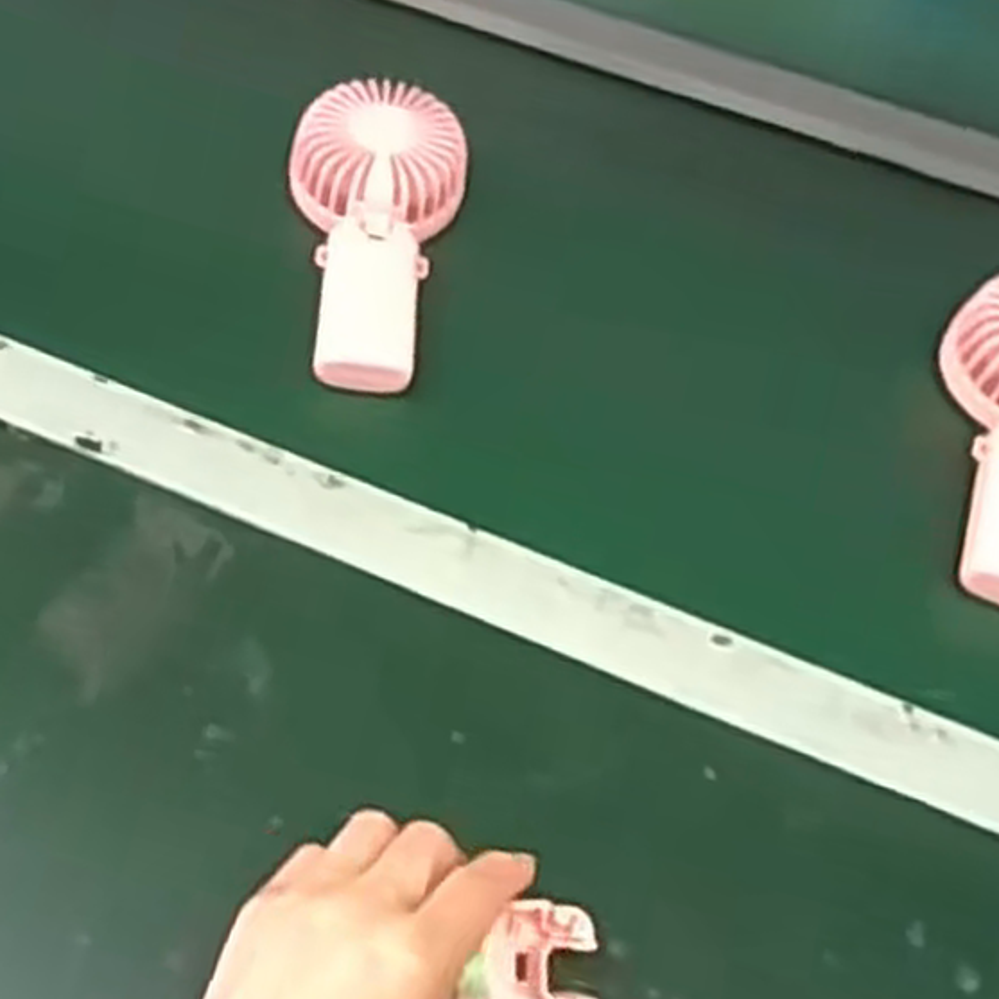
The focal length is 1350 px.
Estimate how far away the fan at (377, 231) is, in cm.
66.2
